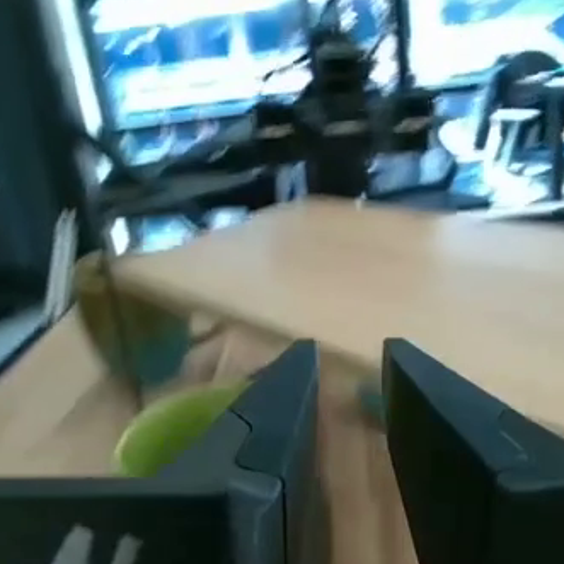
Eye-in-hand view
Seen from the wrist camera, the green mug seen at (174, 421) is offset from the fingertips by 8 centimeters to the left.
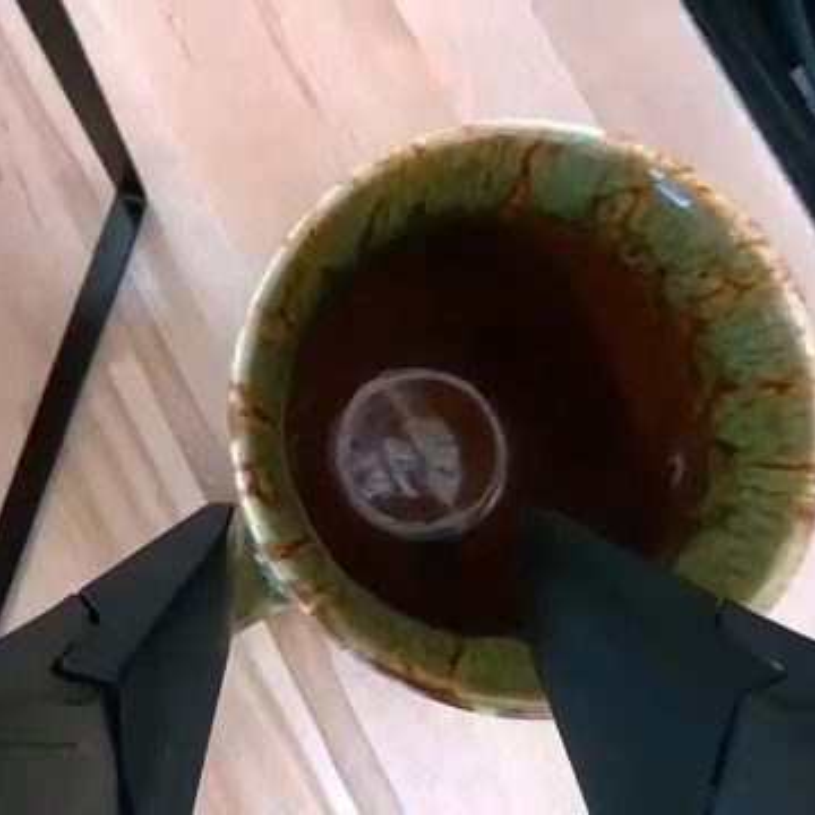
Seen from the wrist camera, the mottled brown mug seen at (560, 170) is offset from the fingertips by 3 centimeters to the right.
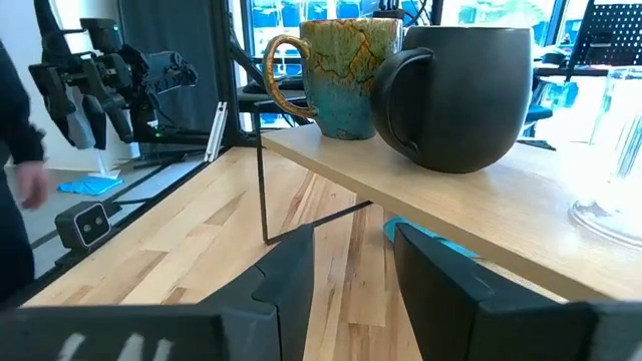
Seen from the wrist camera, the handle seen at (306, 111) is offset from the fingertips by 3 centimeters to the left.
